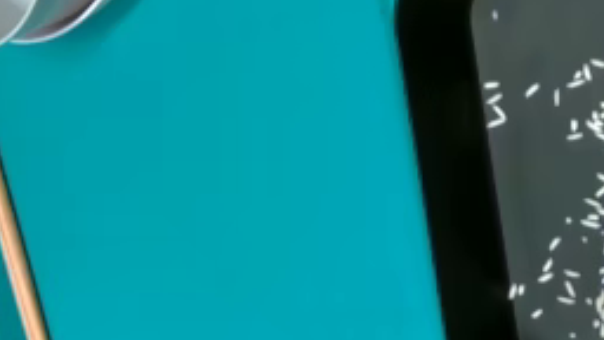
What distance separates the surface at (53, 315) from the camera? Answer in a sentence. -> As far as I can tell, the surface at (53, 315) is 46.8 cm from the camera.
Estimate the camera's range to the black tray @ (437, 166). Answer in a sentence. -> From the viewpoint of this photo, the black tray @ (437, 166) is 28.1 cm away.
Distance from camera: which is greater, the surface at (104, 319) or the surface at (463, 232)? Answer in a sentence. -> Comparing the surface at (104, 319) with the surface at (463, 232), the object at greater depth is the surface at (104, 319).
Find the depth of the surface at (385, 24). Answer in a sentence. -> The camera is separated from the surface at (385, 24) by 30.4 cm.
